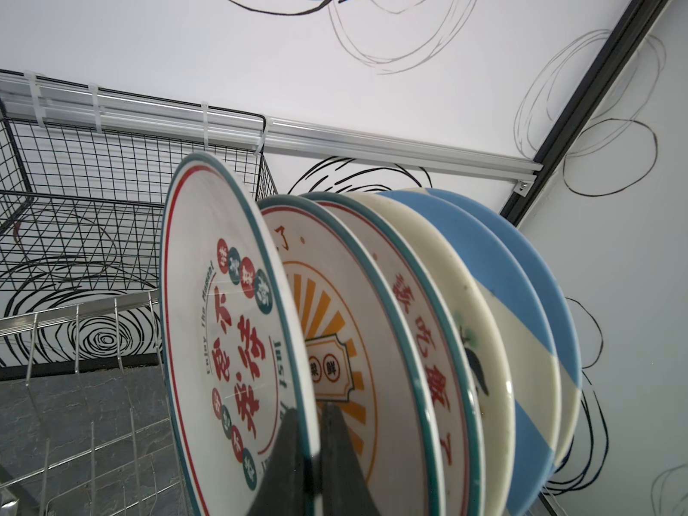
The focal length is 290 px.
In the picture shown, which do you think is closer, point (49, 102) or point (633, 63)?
point (49, 102)

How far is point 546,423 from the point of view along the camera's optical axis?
0.445 ft

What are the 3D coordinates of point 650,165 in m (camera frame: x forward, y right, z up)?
(0.477, 0.444, 0.127)

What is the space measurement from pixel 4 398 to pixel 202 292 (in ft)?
1.69

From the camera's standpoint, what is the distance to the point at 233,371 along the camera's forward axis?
154 millimetres

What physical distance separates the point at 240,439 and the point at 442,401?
0.374 ft

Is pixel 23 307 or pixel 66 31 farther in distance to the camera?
pixel 23 307

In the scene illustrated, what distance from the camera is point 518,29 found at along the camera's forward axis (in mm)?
434

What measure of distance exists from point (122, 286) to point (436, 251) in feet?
1.71

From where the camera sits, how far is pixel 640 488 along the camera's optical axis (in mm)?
482

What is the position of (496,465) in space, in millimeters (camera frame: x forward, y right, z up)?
(117, 57, -74)

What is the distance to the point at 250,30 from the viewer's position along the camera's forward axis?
1.038ft

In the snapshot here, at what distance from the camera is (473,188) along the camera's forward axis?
0.59 meters

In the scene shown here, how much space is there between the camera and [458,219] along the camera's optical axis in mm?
165

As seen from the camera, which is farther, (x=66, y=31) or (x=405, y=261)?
(x=66, y=31)

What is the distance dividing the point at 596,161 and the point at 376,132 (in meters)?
0.38

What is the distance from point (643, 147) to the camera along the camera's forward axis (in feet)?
1.59

